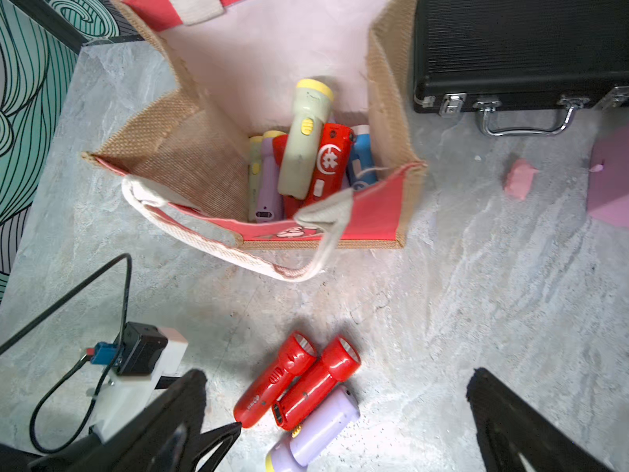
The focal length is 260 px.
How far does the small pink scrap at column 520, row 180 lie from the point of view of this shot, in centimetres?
Around 33 cm.
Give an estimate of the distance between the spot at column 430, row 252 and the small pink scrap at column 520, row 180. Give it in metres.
Around 0.14 m.
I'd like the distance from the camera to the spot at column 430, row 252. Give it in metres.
Around 0.36 m.
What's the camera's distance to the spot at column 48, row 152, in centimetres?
Around 60 cm.
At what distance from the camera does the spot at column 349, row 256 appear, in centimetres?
Around 38 cm.
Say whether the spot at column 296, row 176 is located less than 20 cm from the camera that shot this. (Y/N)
N.
